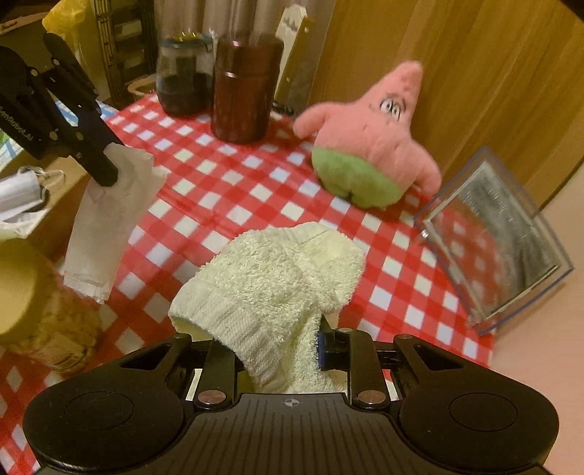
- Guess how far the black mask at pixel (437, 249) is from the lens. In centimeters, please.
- No black mask in view, so I can't say.
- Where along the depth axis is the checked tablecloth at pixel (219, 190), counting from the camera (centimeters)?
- 39.5 cm
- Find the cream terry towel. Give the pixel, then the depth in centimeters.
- (270, 281), 10.8 cm
